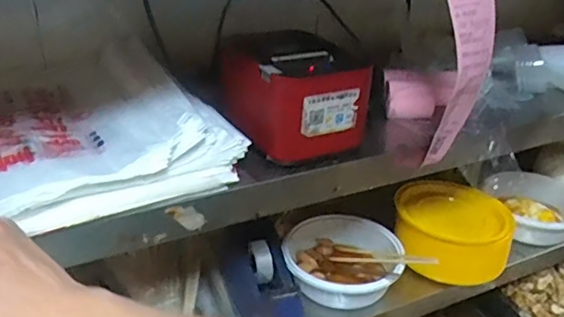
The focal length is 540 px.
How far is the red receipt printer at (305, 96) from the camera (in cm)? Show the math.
Edge pixels: (219, 88), (371, 88)
Real span ≈ 16.5 cm
Apparent span = 371 − 219 = 152 px
Distance from the camera = focal length × real span / apparent span = 540 × 16.5 / 152 = 58.6 cm
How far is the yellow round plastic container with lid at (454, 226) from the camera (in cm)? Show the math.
Edge pixels: (394, 228), (516, 228)
Real span ≈ 18.4 cm
Apparent span = 516 − 394 = 122 px
Distance from the camera = focal length × real span / apparent span = 540 × 18.4 / 122 = 81.4 cm
